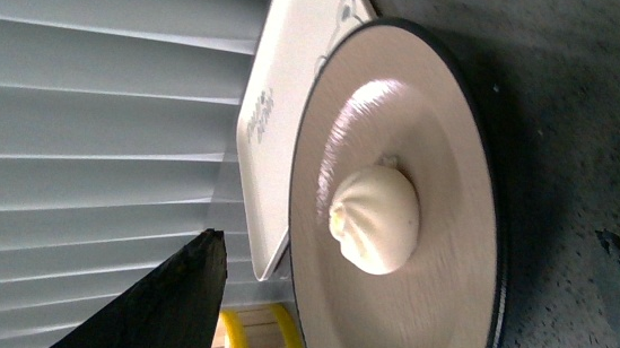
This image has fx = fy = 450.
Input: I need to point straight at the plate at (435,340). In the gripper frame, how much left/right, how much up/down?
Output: 0.027 meters to the right, then 0.119 meters down.
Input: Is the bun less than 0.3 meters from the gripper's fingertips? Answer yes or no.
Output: Yes.
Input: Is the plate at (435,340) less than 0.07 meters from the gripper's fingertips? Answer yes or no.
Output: No.
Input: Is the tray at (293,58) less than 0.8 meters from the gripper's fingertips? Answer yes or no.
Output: Yes.
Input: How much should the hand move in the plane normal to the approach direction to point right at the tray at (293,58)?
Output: 0.085 meters to the left, then 0.101 meters down.
